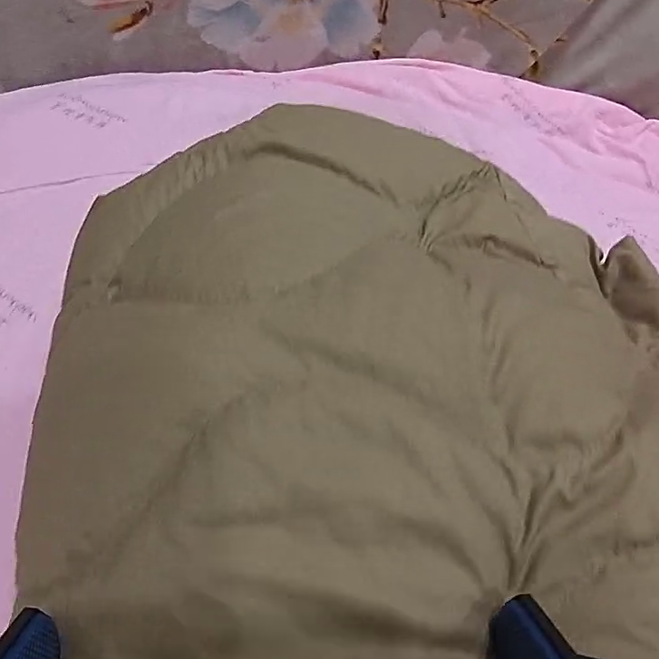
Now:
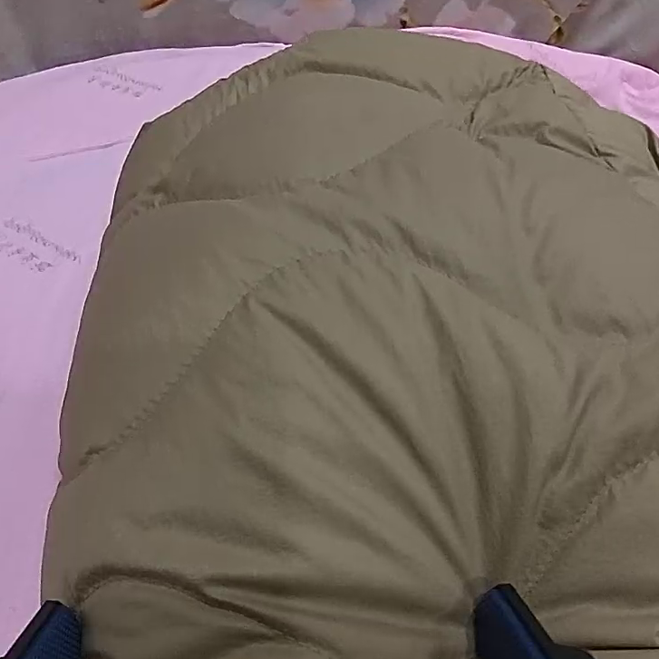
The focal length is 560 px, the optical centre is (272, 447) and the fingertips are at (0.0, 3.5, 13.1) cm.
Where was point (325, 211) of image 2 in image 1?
[284, 328]
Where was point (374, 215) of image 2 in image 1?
[332, 333]
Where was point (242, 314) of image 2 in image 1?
[201, 448]
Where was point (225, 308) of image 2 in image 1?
[184, 437]
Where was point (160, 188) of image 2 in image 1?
[114, 280]
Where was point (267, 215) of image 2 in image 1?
[225, 328]
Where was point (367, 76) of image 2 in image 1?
[326, 168]
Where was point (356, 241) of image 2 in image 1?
[315, 364]
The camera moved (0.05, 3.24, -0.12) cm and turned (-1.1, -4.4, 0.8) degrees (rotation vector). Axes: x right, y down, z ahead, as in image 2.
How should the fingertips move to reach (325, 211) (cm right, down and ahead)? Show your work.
Match in image 1: (284, 328)
Lens distortion: too large to triangulate
Estimated depth ≈ 14.0 cm
Right of the camera ≈ 1.4 cm
Down from the camera ≈ -6.3 cm
From the fingertips = (right, down, depth) − fingertips = (1.4, -6.3, 14.0) − (0.0, 3.5, 13.1) = (1.4, -9.8, 0.9) cm
If I closed now, would that point be between the fingertips? no
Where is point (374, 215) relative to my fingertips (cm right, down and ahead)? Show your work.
Match in image 1: (332, 333)
Lens distortion: too large to triangulate
Estimated depth ≈ 13.7 cm
Right of the camera ≈ 2.7 cm
Down from the camera ≈ -6.1 cm
From the fingertips = (right, down, depth) − fingertips = (2.7, -6.1, 13.7) − (0.0, 3.5, 13.1) = (2.7, -9.6, 0.6) cm
If I closed now, would that point be between the fingertips? no
